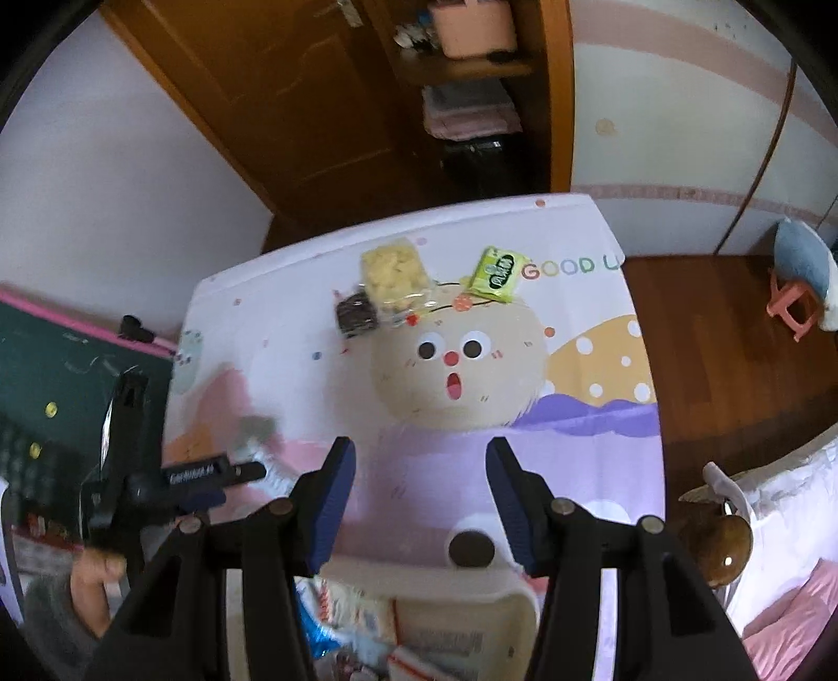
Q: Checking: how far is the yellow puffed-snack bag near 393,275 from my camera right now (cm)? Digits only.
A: 32.4
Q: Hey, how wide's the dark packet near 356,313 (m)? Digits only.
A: 0.044
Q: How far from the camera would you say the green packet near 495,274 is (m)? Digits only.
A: 0.302
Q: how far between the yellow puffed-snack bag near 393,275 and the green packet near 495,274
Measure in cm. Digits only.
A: 10.4
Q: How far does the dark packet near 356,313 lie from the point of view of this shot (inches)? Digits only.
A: 13.1
